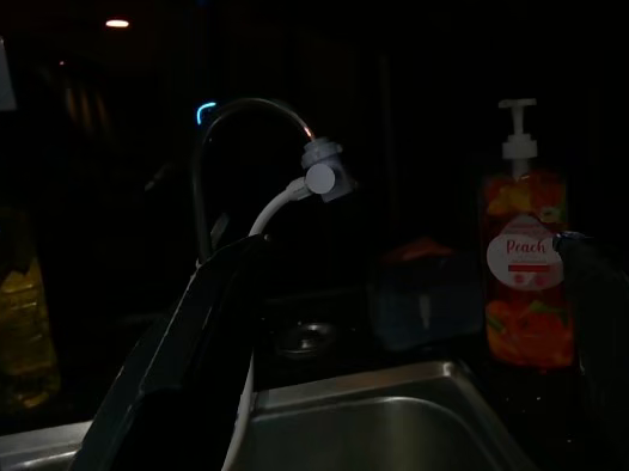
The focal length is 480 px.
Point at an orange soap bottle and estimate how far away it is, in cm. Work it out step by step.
Pixel: (530, 330)
Endpoints: (517, 101), (531, 366)
Size in the image = sqrt((531 - 517)^2 + (366 - 101)^2) = 265 px
Physical size ≈ 26.1 cm
Distance from the camera = focal length * physical size / size in the image = 480 * 26.1 / 265 = 47.3 cm
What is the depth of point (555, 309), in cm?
45.9
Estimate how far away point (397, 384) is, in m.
0.516
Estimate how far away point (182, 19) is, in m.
0.567
